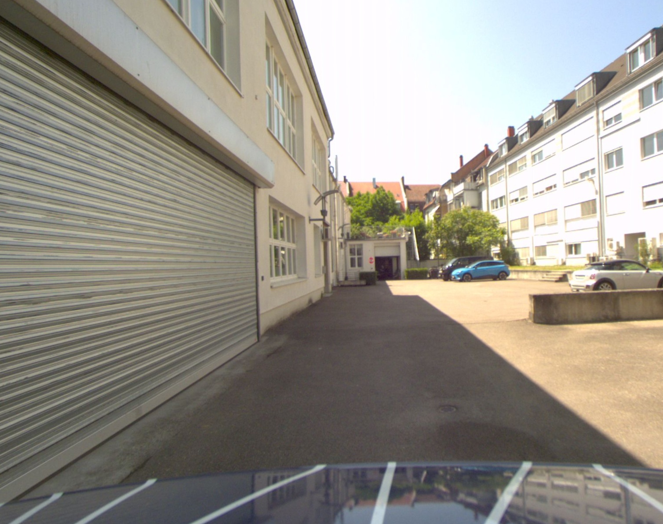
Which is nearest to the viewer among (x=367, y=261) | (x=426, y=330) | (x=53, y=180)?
(x=53, y=180)

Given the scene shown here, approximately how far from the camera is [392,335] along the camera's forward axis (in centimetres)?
863

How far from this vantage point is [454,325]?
945 cm

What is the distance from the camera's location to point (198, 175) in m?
6.03

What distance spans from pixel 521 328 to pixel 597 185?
987 inches

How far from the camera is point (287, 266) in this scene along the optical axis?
1264 cm

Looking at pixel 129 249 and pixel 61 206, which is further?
pixel 129 249

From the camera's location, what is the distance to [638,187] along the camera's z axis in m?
22.7

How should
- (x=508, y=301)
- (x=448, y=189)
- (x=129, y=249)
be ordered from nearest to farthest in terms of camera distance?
1. (x=129, y=249)
2. (x=508, y=301)
3. (x=448, y=189)

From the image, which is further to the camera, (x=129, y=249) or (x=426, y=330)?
(x=426, y=330)

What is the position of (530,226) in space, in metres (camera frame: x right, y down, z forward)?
(19.88, -3.51, 37.05)

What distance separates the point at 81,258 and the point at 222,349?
130 inches

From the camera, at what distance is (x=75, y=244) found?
12.2ft

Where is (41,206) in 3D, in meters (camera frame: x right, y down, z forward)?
(-2.13, -0.41, 3.39)

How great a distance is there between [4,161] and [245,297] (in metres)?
5.01

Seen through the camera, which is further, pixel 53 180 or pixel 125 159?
pixel 125 159

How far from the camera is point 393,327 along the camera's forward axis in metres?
9.59

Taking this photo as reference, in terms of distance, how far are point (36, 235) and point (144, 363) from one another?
1843mm

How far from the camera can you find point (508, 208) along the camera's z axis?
1664 inches

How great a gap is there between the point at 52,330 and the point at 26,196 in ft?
3.33

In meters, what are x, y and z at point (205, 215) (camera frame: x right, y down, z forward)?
(-1.77, -0.68, 6.26)

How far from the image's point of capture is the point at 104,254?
13.4 feet

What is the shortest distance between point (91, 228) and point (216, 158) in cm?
228
